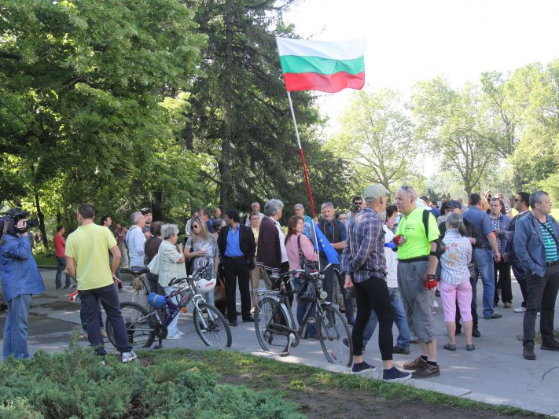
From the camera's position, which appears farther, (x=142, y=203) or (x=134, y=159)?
(x=142, y=203)

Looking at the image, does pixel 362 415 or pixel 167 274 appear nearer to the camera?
pixel 362 415

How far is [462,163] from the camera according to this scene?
76.2 metres

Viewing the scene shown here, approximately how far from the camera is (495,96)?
76.4 m

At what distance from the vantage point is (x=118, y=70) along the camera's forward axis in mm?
13608

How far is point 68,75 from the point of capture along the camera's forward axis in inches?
544

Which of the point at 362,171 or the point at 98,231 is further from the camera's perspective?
the point at 362,171

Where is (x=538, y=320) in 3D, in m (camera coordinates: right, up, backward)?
(4.02, -1.72, -9.42)

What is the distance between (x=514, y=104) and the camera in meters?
72.3

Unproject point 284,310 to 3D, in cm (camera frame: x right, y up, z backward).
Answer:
(6, -126, -744)

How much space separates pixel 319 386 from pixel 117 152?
31.7 ft

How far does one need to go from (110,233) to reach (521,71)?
72633 mm

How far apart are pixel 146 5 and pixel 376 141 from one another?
55402mm

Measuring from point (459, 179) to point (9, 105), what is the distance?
71708 millimetres

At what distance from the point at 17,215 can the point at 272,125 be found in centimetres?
2038

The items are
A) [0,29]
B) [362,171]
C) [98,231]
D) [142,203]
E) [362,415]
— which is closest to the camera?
[362,415]

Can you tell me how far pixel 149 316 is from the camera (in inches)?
322

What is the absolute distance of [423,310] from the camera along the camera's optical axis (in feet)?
20.9

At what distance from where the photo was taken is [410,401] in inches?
209

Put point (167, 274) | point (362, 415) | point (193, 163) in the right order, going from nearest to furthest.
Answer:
point (362, 415), point (167, 274), point (193, 163)

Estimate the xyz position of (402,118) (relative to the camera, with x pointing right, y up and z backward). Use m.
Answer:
(14.24, 10.59, -69.99)

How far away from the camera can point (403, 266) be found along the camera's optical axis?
6564mm

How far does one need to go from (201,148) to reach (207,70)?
13.3 ft
